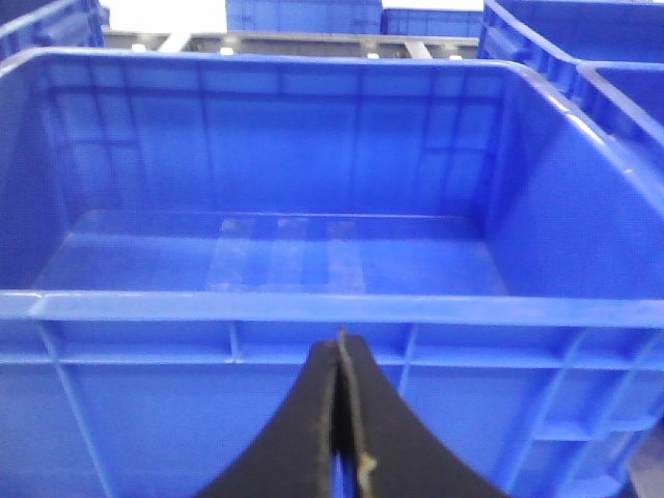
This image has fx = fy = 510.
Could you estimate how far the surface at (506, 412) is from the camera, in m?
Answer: Somewhere near 0.217 meters.
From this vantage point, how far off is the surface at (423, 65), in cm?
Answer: 41.8 centimeters or so.
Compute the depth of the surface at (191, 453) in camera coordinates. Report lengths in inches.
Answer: Roughly 9.2 inches.
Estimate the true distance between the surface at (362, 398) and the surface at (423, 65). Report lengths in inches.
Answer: I'd say 14.9 inches.
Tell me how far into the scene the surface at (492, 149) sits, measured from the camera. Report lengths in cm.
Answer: The depth is 45.1 centimeters.
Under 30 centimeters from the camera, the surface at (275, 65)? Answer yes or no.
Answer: No.
